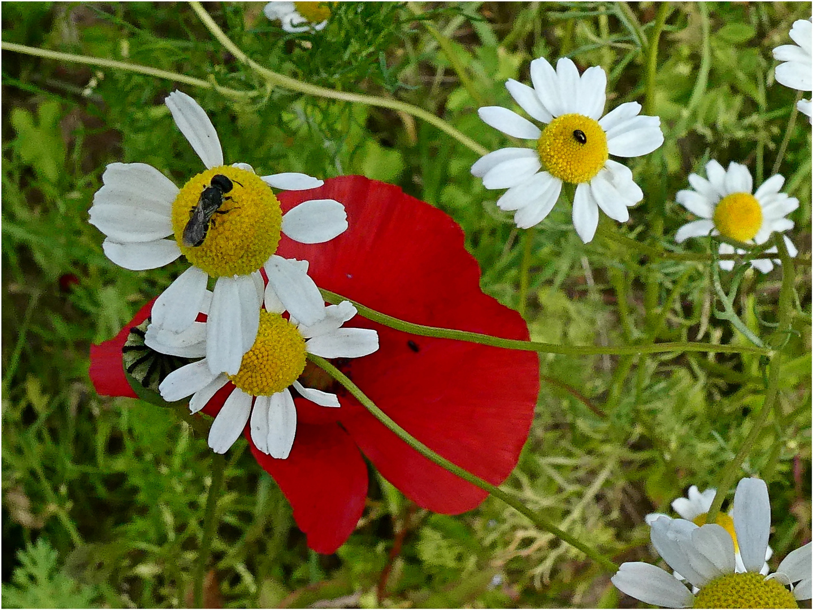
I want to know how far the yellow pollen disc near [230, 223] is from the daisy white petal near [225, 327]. Roughly 0.4 inches.
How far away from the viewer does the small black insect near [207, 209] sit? 3.5 inches from the camera.
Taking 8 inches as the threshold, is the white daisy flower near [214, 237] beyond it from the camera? no
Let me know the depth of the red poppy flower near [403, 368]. I'd say 4.7 inches.
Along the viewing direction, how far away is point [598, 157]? About 4.7 inches.
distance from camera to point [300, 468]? Approximately 4.5 inches.
